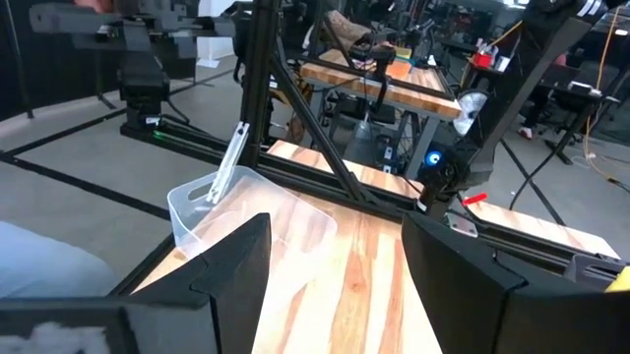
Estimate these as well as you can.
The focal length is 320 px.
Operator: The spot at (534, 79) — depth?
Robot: About 42.7 centimetres.
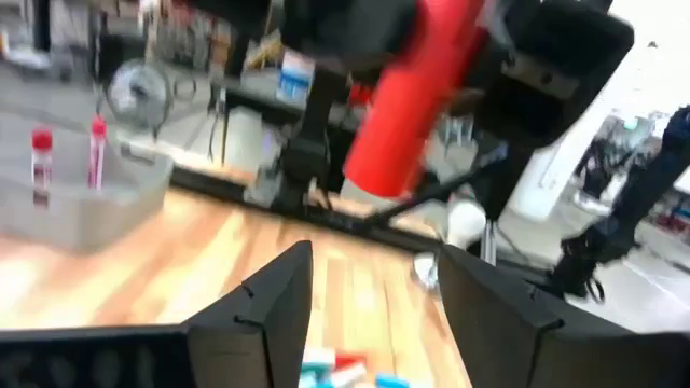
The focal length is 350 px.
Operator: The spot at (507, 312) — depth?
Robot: About 6.9 centimetres.
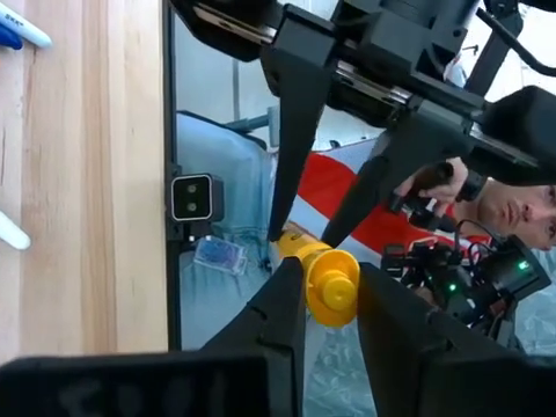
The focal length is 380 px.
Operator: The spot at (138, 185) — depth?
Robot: About 34.9 centimetres.
